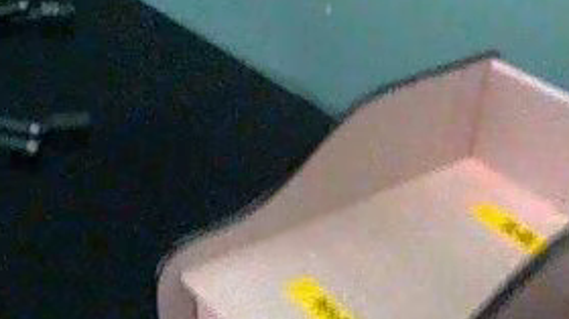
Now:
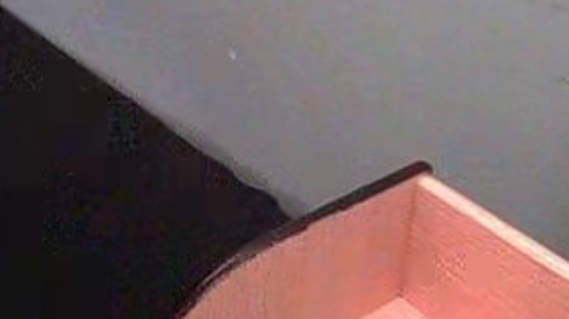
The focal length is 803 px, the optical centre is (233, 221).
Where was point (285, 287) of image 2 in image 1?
[397, 127]
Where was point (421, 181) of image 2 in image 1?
[492, 63]
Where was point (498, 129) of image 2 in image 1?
[544, 49]
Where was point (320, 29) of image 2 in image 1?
out of view
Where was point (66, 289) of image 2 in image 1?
[195, 182]
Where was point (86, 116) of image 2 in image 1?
[196, 66]
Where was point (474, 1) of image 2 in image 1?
out of view
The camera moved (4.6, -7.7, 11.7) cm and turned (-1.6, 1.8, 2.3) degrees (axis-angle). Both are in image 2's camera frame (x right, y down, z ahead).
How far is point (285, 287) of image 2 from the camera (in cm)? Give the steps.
Match in image 1: (397, 127)
Lens distortion: small
With the camera's turn undone = (397, 127) rotated by (1.6, -1.8, -2.3) degrees = (367, 99)
Disparity in y = 99 - 287 = -188 px
Pixels from centre = 99 - 221 = -122 px
Depth = (focal length * move down - pixels from centre * move ahead) / disparity = (803 * (-7.7) - (-122) * 11.7) / (-188) = (-6183.1 - (-1427.4)) / (-188) = -4755.7 / (-188) = 25.3 cm
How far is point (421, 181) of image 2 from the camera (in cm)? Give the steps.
Match in image 1: (492, 63)
Lens distortion: small
With the camera's turn undone = (492, 63) rotated by (1.6, -1.8, -2.3) degrees = (459, 31)
Disparity in y = 31 - 181 = -150 px
Pixels from centre = 31 - 221 = -190 px
Depth = (focal length * move down - pixels from centre * move ahead) / disparity = (803 * (-7.7) - (-190) * 11.7) / (-150) = (-6183.1 - (-2223)) / (-150) = -3960.1 / (-150) = 26.4 cm
